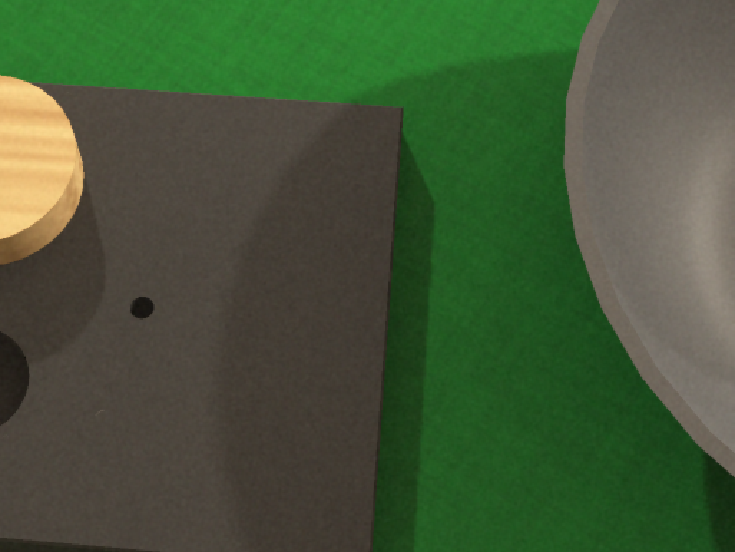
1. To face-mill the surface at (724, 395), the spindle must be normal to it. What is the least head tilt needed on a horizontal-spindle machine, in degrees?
48
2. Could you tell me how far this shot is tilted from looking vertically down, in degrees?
25
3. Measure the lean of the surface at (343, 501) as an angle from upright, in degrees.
90
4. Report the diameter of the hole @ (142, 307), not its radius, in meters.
0.004
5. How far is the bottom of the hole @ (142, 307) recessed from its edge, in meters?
0.004
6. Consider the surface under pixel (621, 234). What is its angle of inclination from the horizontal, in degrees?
52
